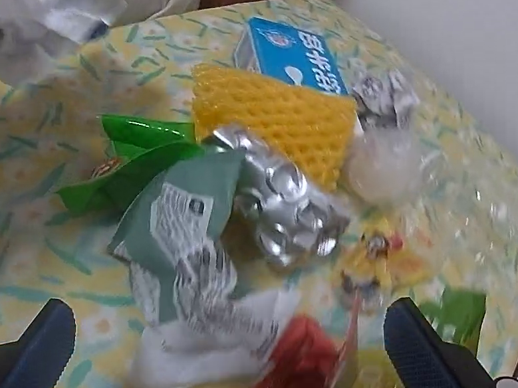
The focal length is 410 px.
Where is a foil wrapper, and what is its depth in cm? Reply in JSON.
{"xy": [294, 220], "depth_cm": 18.6}
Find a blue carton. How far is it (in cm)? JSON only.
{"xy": [294, 56], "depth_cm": 26.7}
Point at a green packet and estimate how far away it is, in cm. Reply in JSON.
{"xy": [131, 143], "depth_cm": 19.5}
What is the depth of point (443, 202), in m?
0.30
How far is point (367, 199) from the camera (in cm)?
23.7
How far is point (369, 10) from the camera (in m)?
0.46
